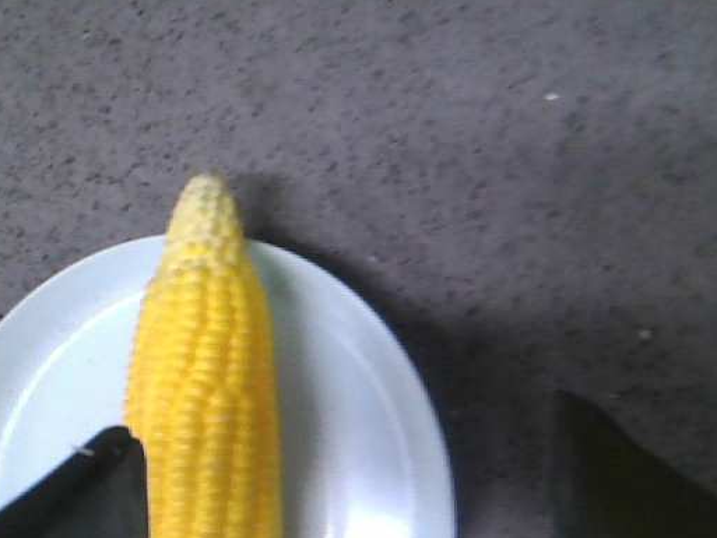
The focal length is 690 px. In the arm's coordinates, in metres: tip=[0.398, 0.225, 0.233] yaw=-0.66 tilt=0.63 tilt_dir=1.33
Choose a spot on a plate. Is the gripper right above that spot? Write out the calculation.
Plate: pixel (371, 535)
Spot straight below the gripper: (444, 452)
Offset right in the image: about -0.027 m
Offset up in the image: about -0.026 m
Image right, in the arm's axes = (cos(yaw), sin(yaw)) = (cos(-0.66), sin(-0.66)) = (0.790, -0.613)
Image up, in the arm's axes = (-sin(yaw), cos(yaw)) = (0.613, 0.790)
Move = offset right * image right + offset up * image up = -0.027 * (0.790, -0.613) + (-0.026) * (0.613, 0.790) = (-0.037, -0.004) m
New position = tip + move = (0.398, 0.225) + (-0.037, -0.004) = (0.361, 0.221) m
Length of the move = sqrt((-0.037)^2 + (-0.004)^2) = 0.037 m
Lined up (within 0.02 m)? 0.037 >= 0.02, so no
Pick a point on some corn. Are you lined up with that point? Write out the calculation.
Corn: pixel (203, 414)
Spot straight below the gripper: (444, 452)
Offset right in the image: about -0.059 m
Offset up in the image: about 0.011 m
Image right, in the arm's axes = (cos(yaw), sin(yaw)) = (cos(-0.66), sin(-0.66)) = (0.790, -0.613)
Image up, in the arm's axes = (-sin(yaw), cos(yaw)) = (0.613, 0.790)
Move = offset right * image right + offset up * image up = -0.059 * (0.790, -0.613) + 0.011 * (0.613, 0.790) = (-0.040, 0.045) m
New position = tip + move = (0.398, 0.225) + (-0.040, 0.045) = (0.358, 0.270) m
Length of the move = sqrt((-0.040)^2 + 0.045^2) = 0.060 m
Lined up (within 0.02 m)? 0.060 >= 0.02, so no
